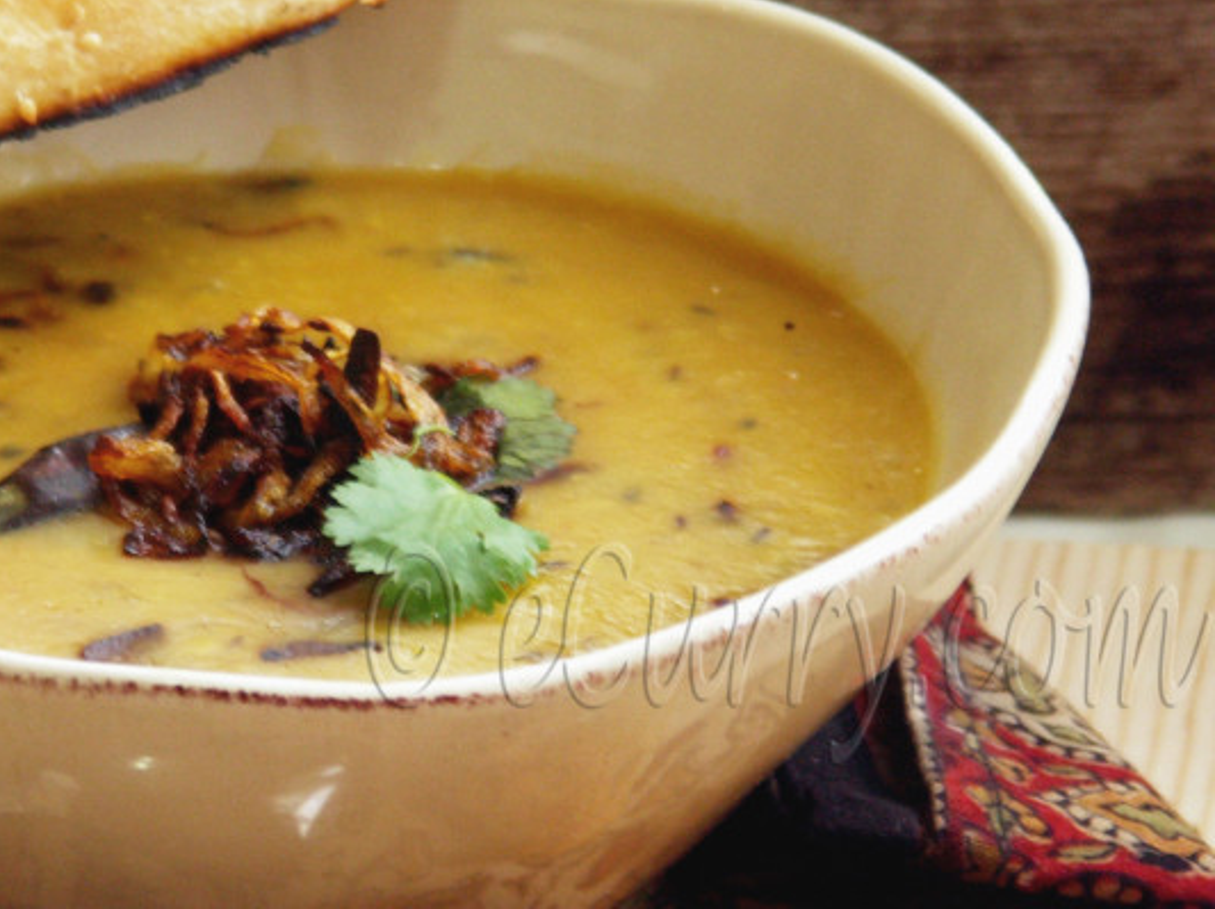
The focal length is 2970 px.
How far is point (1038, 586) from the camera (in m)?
0.396
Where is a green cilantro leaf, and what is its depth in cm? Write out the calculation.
Location: (427, 541)
Endpoints: (331, 495), (520, 584)
Apparent size = sqrt((520 - 331)**2 + (584 - 495)**2) = 209 px
True size ~ 2.1 cm
Distance from the camera = focal length * true size / apparent size = 2970 * 2.1 / 209 = 29.8 cm
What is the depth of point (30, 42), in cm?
34.4
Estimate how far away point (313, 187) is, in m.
0.402
